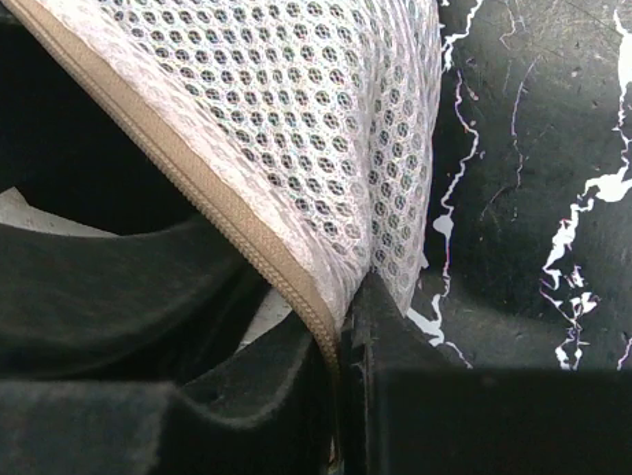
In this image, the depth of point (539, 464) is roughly 3.0 cm.
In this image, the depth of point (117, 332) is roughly 7.1 cm.
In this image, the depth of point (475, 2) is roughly 18.4 cm.
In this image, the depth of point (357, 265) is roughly 12.0 cm.
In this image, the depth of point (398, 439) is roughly 4.0 cm.
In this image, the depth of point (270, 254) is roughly 10.5 cm.
